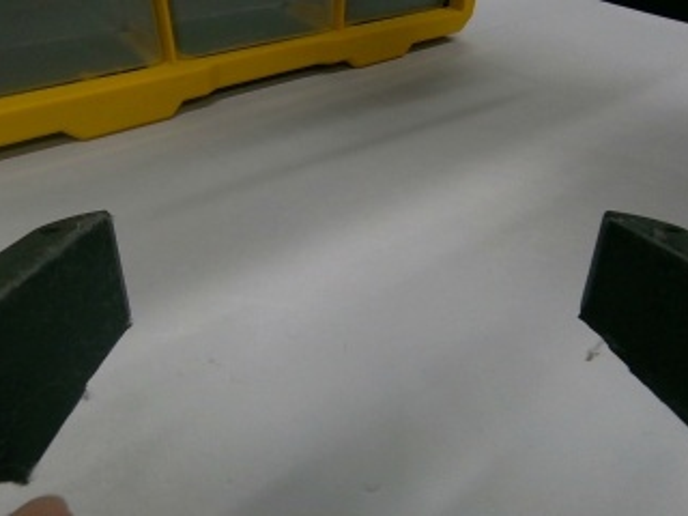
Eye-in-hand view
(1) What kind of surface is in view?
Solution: A plain white, flat surface
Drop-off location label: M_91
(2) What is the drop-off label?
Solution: M_91
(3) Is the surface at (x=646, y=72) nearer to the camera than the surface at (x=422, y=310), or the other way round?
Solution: The surface at (x=422, y=310).
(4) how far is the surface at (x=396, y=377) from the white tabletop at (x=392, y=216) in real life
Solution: 0.09 m.
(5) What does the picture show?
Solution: Two dark gripper jaws reach over a bare white surface, with part of a yellow-framed case with clear panels at the upper left.
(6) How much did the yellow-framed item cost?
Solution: I can't tell its price from the photo.
